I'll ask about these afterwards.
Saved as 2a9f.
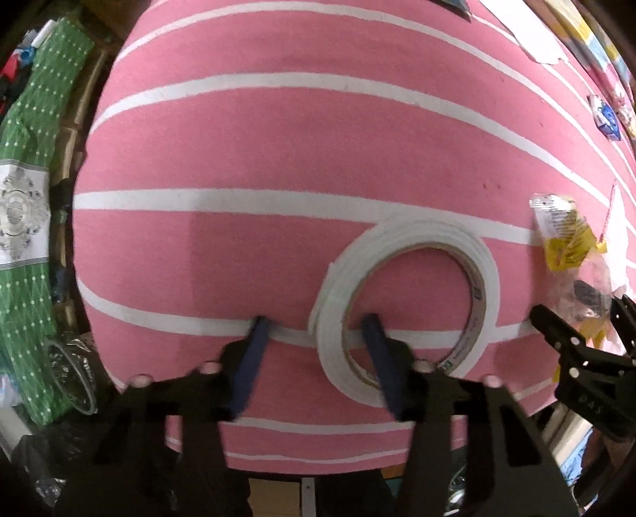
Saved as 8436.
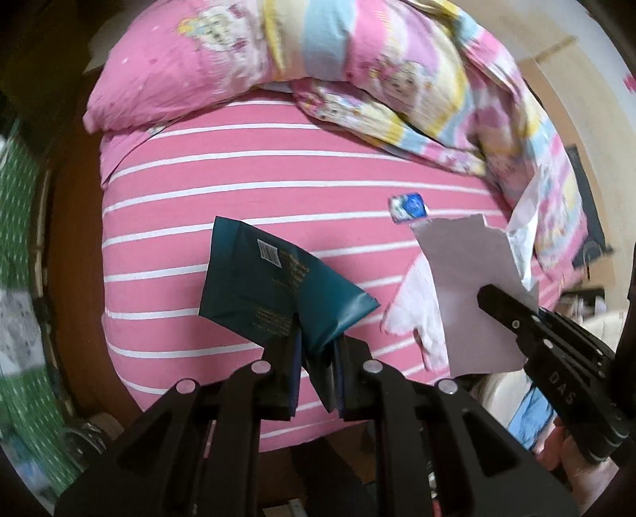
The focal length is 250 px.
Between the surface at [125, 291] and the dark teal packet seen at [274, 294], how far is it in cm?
35.5 centimeters.
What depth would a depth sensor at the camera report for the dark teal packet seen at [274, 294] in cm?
12.1 centimeters.
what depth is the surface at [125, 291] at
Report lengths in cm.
31.3 centimeters.
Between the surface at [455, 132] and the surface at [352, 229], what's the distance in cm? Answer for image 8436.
34.4 centimeters.
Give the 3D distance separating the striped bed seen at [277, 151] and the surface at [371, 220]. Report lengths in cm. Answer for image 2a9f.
5.3 centimeters.
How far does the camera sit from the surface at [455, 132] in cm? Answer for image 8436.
43.6 centimeters.
